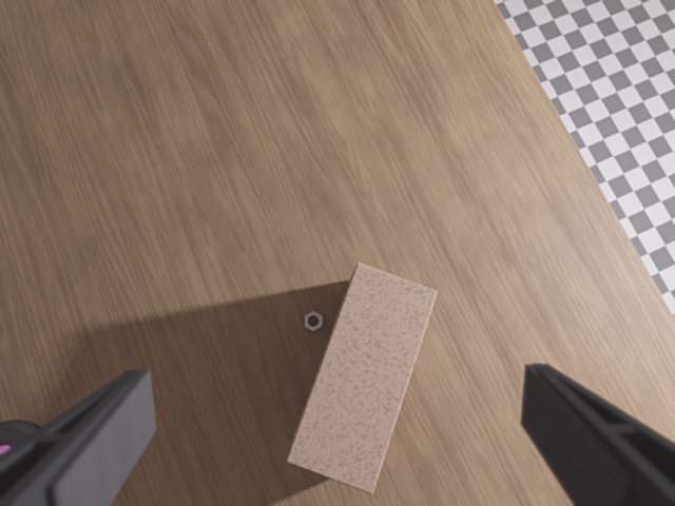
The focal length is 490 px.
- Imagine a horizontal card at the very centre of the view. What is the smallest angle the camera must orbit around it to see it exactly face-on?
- 12 deg.
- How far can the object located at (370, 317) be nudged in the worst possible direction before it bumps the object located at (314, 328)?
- 1.0 cm.
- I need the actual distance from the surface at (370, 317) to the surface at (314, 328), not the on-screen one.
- 9.4 cm.
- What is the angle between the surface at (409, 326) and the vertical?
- 90 deg.
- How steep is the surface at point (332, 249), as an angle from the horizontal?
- 0 deg.
